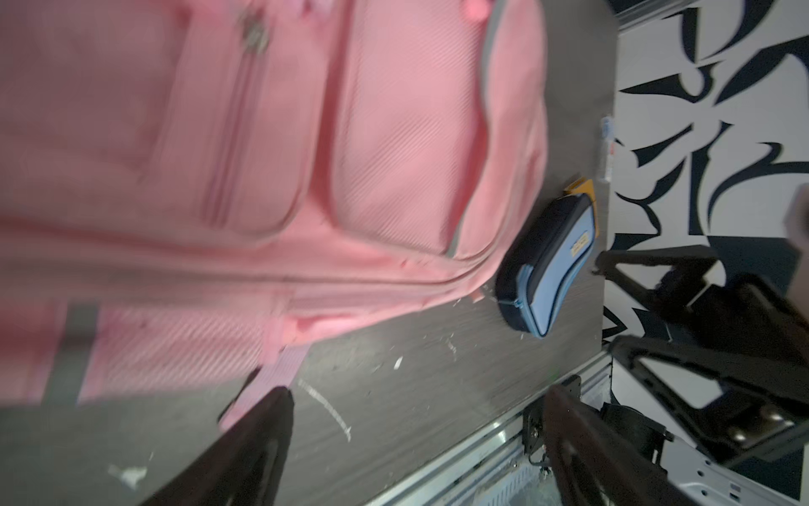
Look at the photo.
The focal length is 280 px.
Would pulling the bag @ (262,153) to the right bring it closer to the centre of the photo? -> yes
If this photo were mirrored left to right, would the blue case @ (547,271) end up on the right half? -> no
